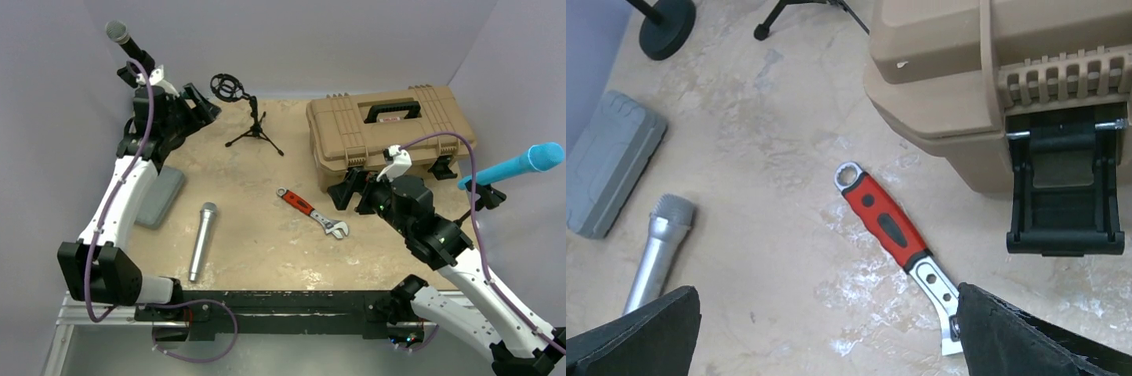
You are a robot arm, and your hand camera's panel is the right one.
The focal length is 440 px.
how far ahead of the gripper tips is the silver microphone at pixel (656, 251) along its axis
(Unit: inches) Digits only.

10.4

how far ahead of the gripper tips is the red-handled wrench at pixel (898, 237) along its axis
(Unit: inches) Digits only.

7.4

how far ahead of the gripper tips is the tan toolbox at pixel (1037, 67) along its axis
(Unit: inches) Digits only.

3.7

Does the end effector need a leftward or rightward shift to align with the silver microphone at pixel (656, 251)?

left

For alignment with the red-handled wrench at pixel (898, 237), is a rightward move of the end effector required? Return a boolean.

true

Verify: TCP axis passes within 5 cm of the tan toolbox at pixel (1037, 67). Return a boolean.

false

